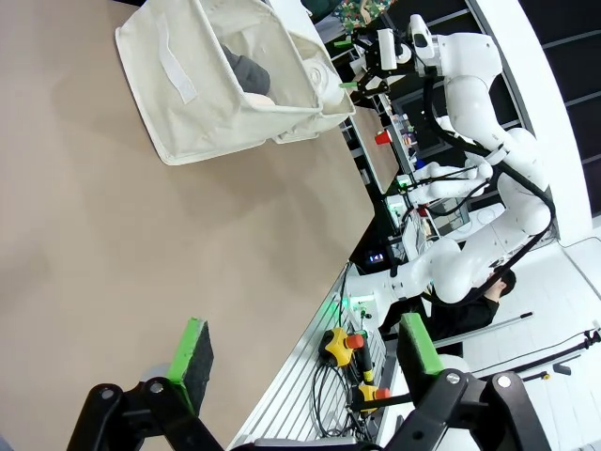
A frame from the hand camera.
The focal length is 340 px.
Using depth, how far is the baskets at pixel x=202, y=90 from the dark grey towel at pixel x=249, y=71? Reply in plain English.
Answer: About 20.3 cm.
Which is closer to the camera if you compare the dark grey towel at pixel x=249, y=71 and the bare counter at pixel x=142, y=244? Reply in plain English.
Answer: The bare counter is nearer the lens.
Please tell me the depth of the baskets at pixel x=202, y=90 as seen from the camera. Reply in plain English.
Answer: Around 33.8 cm.
